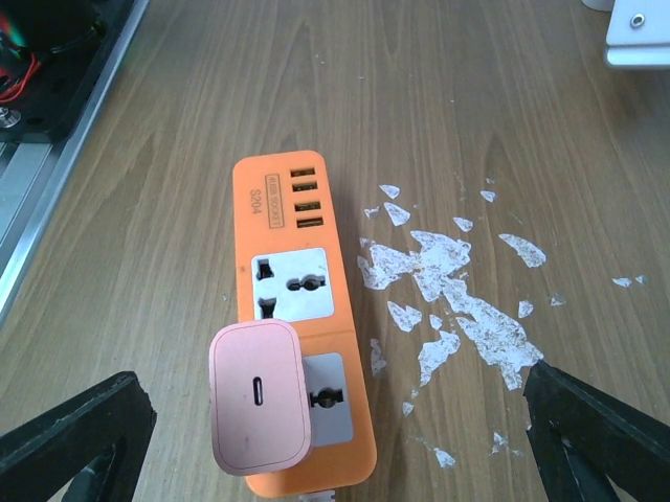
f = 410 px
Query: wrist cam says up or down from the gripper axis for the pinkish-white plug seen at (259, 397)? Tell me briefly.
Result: That's a move down.
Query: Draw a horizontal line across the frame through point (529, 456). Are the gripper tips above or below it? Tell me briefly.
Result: In the frame, the gripper tips are above point (529, 456).
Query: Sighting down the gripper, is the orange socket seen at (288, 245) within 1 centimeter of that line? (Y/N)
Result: N
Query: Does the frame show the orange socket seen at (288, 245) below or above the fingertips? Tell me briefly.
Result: In the frame, the orange socket seen at (288, 245) is above the fingertips.
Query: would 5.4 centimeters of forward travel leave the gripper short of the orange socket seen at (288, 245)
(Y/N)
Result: Y
